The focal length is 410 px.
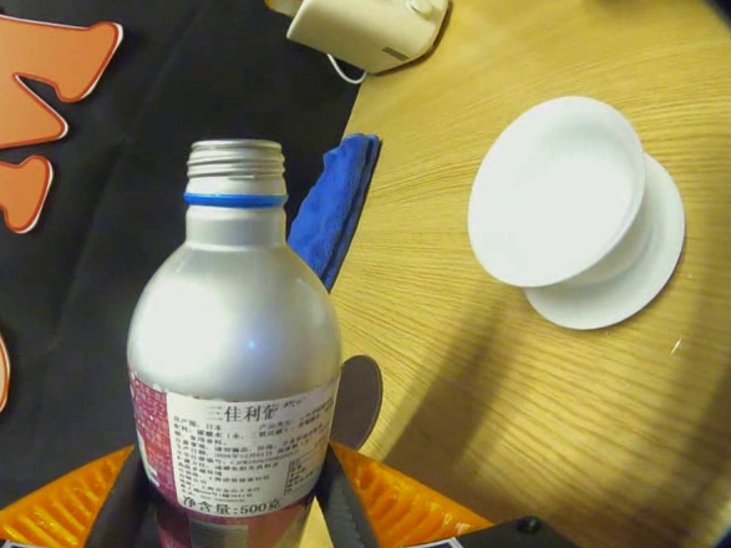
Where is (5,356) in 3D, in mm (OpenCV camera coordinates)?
(-490, 136, 376)

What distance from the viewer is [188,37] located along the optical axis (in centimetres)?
43.8

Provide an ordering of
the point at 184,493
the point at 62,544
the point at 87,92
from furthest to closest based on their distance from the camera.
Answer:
the point at 87,92
the point at 184,493
the point at 62,544

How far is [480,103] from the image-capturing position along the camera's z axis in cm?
29.3

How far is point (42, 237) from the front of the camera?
381mm

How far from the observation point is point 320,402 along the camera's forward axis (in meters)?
0.10

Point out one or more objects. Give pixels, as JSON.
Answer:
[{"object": "silver water bottle", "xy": [233, 356]}, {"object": "dark round coaster", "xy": [363, 400]}, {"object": "white teacup", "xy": [553, 194]}]

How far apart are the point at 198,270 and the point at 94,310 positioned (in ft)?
1.53

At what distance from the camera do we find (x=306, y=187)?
552mm

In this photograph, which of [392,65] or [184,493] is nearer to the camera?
[184,493]

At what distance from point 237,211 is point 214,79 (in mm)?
496

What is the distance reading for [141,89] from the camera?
16.14 inches

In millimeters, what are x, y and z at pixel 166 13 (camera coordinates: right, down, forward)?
(-238, -442, 411)

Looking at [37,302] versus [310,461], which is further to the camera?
[37,302]

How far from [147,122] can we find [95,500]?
0.50m

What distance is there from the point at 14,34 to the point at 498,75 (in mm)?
597

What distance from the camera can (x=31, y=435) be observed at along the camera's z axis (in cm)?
40.7

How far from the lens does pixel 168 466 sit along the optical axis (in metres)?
0.09
